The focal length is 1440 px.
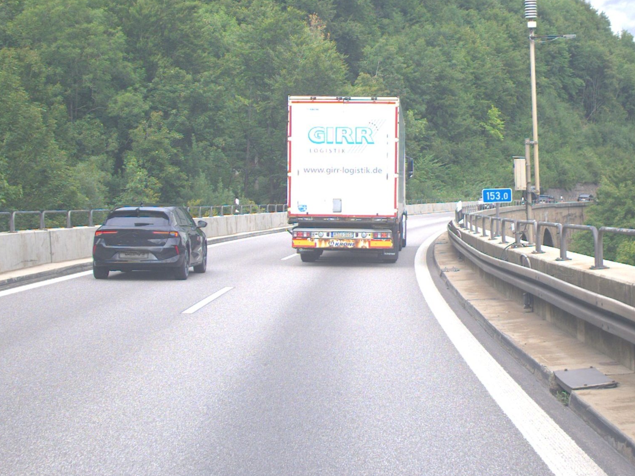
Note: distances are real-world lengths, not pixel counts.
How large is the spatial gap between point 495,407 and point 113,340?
580 centimetres

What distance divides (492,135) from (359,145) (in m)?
5.92

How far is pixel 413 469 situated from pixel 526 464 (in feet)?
2.21

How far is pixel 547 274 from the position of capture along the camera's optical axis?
1625 cm

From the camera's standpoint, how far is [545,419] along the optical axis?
33.5 ft

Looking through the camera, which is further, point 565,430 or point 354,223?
point 354,223

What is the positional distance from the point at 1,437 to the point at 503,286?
1506cm

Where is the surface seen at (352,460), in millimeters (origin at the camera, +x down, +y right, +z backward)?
(1308, 205, -8525)

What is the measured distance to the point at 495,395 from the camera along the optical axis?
37.0 ft

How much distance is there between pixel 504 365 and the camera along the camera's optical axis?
1358 centimetres

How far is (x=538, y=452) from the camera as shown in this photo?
884 centimetres

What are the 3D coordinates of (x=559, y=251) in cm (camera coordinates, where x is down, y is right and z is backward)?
(16, 306, -1825)

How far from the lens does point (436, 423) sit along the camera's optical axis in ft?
33.1

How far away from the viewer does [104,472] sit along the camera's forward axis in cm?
805

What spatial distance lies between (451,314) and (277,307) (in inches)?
104

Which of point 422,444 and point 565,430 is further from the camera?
point 565,430

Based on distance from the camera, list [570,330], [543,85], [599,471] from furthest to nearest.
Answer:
[543,85] > [570,330] > [599,471]

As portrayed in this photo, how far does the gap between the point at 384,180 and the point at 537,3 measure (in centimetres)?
1217

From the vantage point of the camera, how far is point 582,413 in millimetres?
10422

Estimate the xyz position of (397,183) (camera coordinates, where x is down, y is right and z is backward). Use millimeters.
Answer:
(-1214, 1773, -32171)

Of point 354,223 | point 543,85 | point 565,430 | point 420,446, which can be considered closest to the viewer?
point 420,446

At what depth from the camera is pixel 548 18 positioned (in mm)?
20321

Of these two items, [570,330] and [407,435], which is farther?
[570,330]
